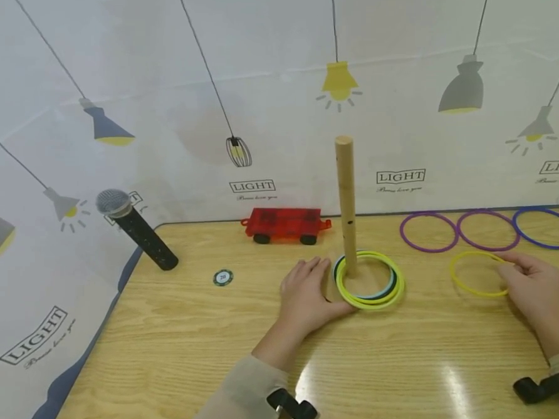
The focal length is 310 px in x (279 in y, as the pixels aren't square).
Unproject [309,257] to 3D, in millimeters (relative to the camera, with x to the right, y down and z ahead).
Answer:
(60, 105, 618)

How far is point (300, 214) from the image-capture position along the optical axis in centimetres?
65.9

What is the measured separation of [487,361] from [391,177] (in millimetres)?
362

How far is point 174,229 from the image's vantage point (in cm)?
75.9

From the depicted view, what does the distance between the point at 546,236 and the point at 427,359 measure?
0.351m

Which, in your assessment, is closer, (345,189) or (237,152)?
(345,189)

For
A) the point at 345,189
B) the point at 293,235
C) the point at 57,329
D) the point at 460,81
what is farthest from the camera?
the point at 293,235

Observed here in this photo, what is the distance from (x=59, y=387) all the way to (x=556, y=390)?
0.701 m

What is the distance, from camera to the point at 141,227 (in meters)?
0.595

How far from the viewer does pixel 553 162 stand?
20.37 inches

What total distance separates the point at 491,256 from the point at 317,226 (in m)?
0.313

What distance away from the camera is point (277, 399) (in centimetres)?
40.6

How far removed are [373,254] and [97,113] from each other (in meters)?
0.541

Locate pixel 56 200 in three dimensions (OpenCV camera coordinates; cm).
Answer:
(-36.3, -1.6, 54.6)

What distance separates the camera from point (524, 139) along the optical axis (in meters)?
0.493

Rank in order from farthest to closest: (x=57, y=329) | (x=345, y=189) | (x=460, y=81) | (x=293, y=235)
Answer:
(x=293, y=235) → (x=57, y=329) → (x=460, y=81) → (x=345, y=189)

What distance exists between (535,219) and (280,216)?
0.504 m

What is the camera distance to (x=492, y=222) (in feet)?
1.943

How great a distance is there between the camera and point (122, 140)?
580 millimetres

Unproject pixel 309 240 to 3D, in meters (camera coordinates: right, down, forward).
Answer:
(0.062, 0.069, 0.631)

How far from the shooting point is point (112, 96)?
518mm

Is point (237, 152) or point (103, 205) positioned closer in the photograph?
point (103, 205)

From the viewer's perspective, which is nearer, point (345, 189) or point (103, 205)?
point (345, 189)
